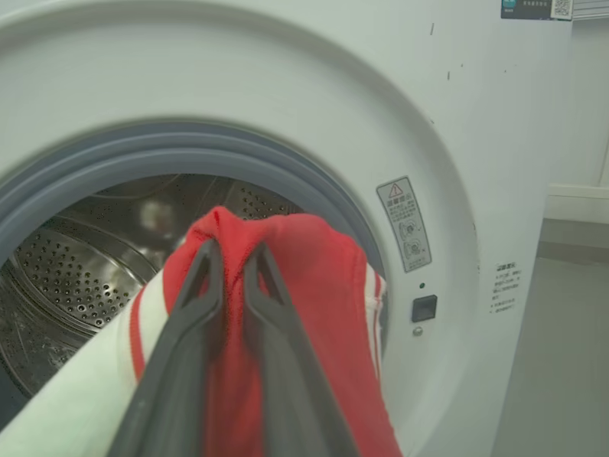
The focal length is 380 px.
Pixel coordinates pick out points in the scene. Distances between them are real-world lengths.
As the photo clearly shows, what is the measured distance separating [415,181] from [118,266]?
0.517 metres

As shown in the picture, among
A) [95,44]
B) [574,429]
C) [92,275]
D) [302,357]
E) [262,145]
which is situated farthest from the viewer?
[574,429]

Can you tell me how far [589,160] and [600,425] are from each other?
4.122 feet

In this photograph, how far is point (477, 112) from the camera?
0.916ft

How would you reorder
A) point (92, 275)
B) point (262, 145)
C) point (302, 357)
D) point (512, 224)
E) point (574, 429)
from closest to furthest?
point (302, 357) < point (262, 145) < point (512, 224) < point (92, 275) < point (574, 429)

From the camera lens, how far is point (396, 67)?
245mm

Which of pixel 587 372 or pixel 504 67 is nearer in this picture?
pixel 504 67

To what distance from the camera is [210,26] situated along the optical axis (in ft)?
0.661

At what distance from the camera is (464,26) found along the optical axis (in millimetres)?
256

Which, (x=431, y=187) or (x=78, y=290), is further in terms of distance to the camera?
(x=78, y=290)

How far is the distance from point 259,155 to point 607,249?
1.636 m

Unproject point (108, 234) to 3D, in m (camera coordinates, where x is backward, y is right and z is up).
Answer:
(-0.578, -0.322, -0.010)

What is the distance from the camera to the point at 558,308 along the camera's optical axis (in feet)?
3.996

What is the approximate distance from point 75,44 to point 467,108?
248 millimetres

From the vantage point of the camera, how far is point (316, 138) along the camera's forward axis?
0.844 feet

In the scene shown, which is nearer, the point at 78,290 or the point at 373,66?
the point at 373,66

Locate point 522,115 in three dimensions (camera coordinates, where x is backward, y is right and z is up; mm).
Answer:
(-296, 155, 82)

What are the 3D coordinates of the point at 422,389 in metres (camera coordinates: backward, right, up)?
(-0.376, 0.109, -0.151)

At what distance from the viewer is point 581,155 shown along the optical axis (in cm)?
171.6

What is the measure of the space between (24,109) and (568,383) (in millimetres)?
1131

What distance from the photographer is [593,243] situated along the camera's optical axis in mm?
1505

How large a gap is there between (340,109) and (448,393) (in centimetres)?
27.8

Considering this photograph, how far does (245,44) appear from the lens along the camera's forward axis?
0.705ft
